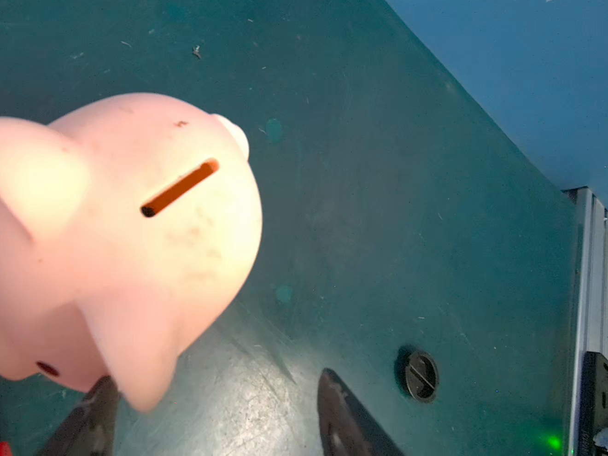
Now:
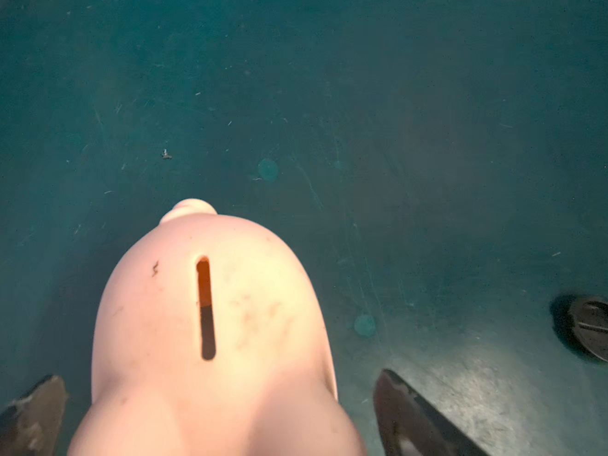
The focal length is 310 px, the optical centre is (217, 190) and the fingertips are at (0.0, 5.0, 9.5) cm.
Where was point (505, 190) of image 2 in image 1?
[416, 258]
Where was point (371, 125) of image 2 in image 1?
[362, 152]
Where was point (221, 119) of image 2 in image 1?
[258, 59]
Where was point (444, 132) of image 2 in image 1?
[402, 193]
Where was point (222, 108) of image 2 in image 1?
[263, 50]
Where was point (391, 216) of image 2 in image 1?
[340, 228]
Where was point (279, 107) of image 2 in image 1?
[307, 86]
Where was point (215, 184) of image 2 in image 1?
[227, 110]
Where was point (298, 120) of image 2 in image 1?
[316, 108]
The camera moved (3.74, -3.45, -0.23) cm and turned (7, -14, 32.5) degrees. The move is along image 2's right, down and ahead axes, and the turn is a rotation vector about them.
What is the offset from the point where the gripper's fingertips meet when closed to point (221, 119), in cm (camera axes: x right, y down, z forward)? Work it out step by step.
Same point in image 1: (258, 59)
Lens distortion: small
Corrected for the turn = (258, 59) rotated by (-7, 14, -32.5) degrees = (263, 74)
Disparity in y = 74 - 119 = -45 px
Pixels from centre = 74 - 190 = -116 px
Depth = (focal length * move down - pixels from centre * move ahead) / disparity = (310 * (-3.45) - (-116) * (-0.23)) / (-45) = (-1069.5 - 26.68) / (-45) = -1096.18 / (-45) = 24.4 cm
Right of the camera: about 0.3 cm
Down from the camera: about -5.2 cm
Offset = (right, down, depth) - fingertips = (0.3, -5.2, 24.4) - (0.0, 5.0, 9.5) = (0.3, -10.2, 14.9) cm
If I closed now, would that point be between the fingertips? no
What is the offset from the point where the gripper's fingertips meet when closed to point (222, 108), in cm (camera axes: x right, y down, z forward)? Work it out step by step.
Same point in image 1: (263, 50)
Lens distortion: small
Corrected for the turn = (263, 50) rotated by (-7, 14, -32.5) degrees = (263, 64)
Disparity in y = 64 - 108 = -44 px
Pixels from centre = 64 - 190 = -126 px
Depth = (focal length * move down - pixels from centre * move ahead) / disparity = (310 * (-3.45) - (-126) * (-0.23)) / (-44) = (-1069.5 - 28.98) / (-44) = -1098.48 / (-44) = 25.0 cm
Right of the camera: about 0.4 cm
Down from the camera: about -6.2 cm
Offset = (right, down, depth) - fingertips = (0.4, -6.2, 25.0) - (0.0, 5.0, 9.5) = (0.4, -11.2, 15.5) cm
If I closed now, would that point be between the fingertips? no
